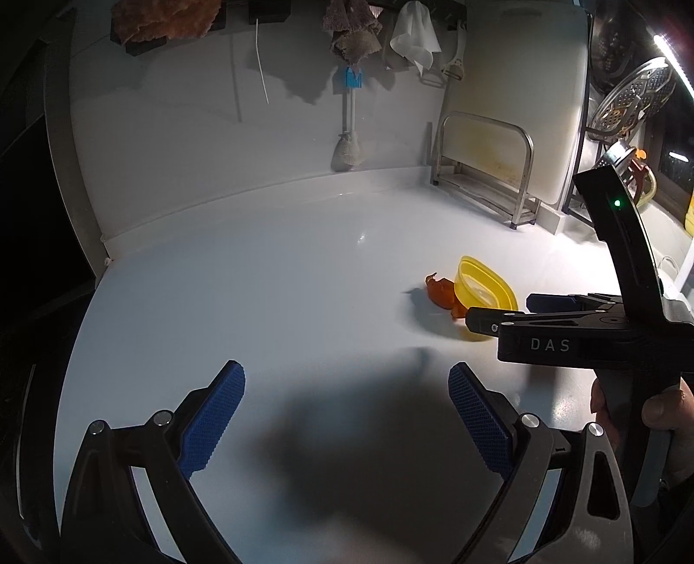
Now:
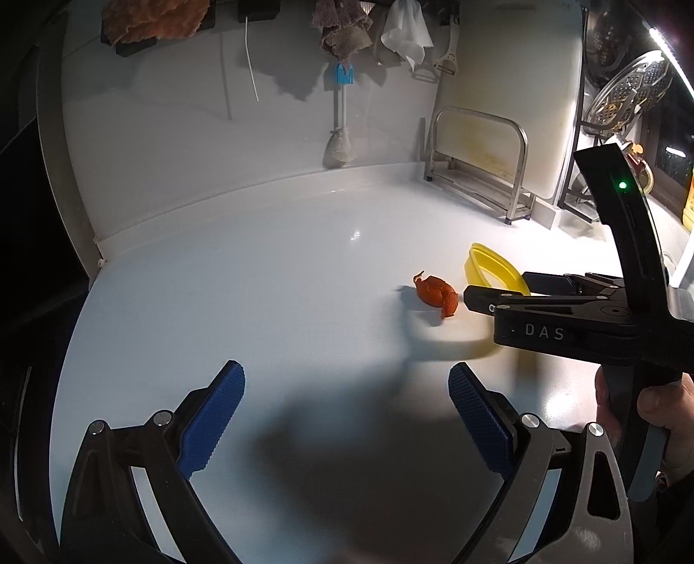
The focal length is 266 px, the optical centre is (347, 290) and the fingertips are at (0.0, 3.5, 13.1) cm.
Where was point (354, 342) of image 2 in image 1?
[359, 344]
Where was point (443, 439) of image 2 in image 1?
[447, 438]
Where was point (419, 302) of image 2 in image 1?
[430, 304]
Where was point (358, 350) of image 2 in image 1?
[364, 351]
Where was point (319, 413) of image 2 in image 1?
[323, 414]
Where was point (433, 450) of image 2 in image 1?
[438, 448]
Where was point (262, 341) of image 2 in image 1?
[270, 342]
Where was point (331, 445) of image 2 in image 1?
[339, 445]
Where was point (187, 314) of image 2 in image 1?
[194, 315]
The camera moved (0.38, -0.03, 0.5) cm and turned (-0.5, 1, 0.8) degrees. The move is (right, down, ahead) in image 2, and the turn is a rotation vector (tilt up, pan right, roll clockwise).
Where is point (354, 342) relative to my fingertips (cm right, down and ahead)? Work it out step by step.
Match in image 1: (359, 344)
Lens distortion: small
Corrected for the turn = (359, 344) rotated by (0.5, -1, -0.8) degrees = (355, 341)
Disparity in x = 355 - 354 = 1 px, too small to triangulate
Depth by eye ≈ 20.7 cm
Right of the camera = (x - centre x) · depth / focal length = (354 - 347) · 20.7 / 266 = 0.5 cm
Down from the camera = (y - centre y) · depth / focal length = (342 - 290) · 20.7 / 266 = 4.0 cm
Offset = (right, down, depth) - fingertips = (0.5, 4.0, 20.7) - (0.0, 3.5, 13.1) = (0.5, 0.5, 7.6) cm
If I closed now, would that point be between the fingertips? no
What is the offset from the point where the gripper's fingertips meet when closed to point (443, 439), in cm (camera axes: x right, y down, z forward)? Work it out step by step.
Match in image 1: (447, 438)
Lens distortion: too large to triangulate
Depth by eye ≈ 14.3 cm
Right of the camera ≈ 6.2 cm
Down from the camera ≈ 9.5 cm
Offset = (right, down, depth) - fingertips = (6.2, 9.5, 14.3) - (0.0, 3.5, 13.1) = (6.2, 6.0, 1.2) cm
If I closed now, would that point be between the fingertips? no
